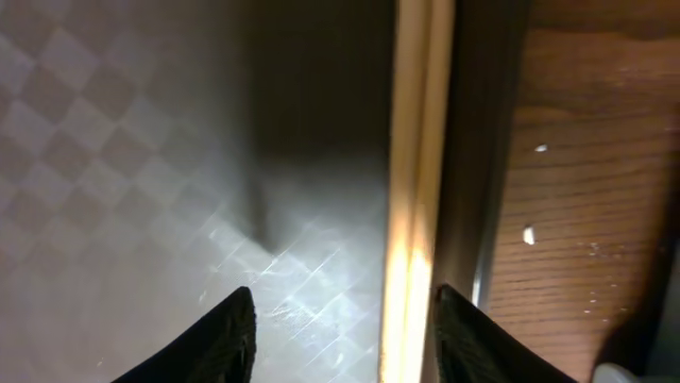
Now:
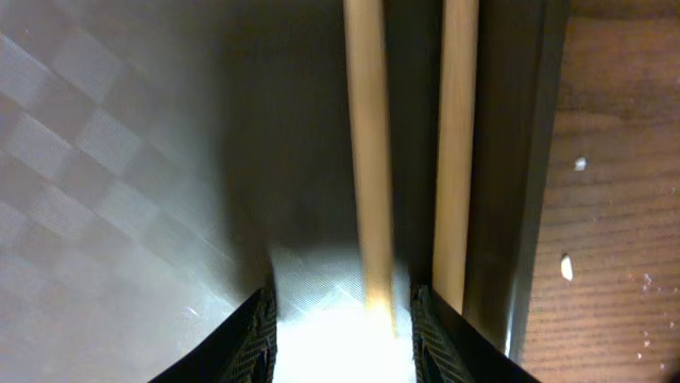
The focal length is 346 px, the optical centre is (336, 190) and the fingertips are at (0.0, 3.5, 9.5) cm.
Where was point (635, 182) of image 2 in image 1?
[585, 166]
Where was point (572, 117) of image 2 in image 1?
[532, 111]
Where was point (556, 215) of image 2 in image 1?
[519, 192]
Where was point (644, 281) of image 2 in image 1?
[591, 249]
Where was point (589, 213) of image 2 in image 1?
[547, 191]
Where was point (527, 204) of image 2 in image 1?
[493, 186]
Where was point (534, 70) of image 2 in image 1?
[501, 73]
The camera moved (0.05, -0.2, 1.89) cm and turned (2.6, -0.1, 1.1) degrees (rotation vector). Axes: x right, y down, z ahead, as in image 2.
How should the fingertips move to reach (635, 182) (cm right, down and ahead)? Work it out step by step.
Match in image 1: (585, 166)
Lens distortion: small
With the camera's turn undone = (585, 166) rotated by (-2.6, 0.1, -1.1) degrees = (585, 177)
Parallax in x = 585 - 635 = -50 px
Pixels from centre = 585 - 336 = 249 px
Depth = (focal length * move right - pixels from centre * move ahead) / parallax = (346 * 0.05 - 249 * 1.89) / (-50) = (17.3 - 470.61) / (-50) = -453.31 / (-50) = 9.1 cm
Right of the camera ~ 8.0 cm
Down from the camera ~ -0.2 cm
From the fingertips = (right, down, depth) - fingertips = (8.0, -0.2, 9.1) - (0.0, 3.5, 9.5) = (8.0, -3.7, -0.4) cm
Between the fingers? no
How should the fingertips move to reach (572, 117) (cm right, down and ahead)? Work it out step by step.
Match in image 1: (532, 111)
Lens distortion: small
With the camera's turn undone = (532, 111) rotated by (-2.6, 0.1, -1.1) degrees = (530, 124)
Parallax in x = 530 - 572 = -42 px
Pixels from centre = 530 - 336 = 194 px
Depth = (focal length * move right - pixels from centre * move ahead) / parallax = (346 * 0.05 - 194 * 1.89) / (-42) = (17.3 - 366.66) / (-42) = -349.36 / (-42) = 8.3 cm
Right of the camera = (x - centre x) * depth / focal length = (572 - 336) * 8.3 / 346 = 5.7 cm
Down from the camera = (y - centre y) * depth / focal length = (117 - 190) * 8.3 / 346 = -1.8 cm
From the fingertips = (right, down, depth) - fingertips = (5.7, -1.8, 8.3) - (0.0, 3.5, 9.5) = (5.7, -5.3, -1.2) cm
Between the fingers? no
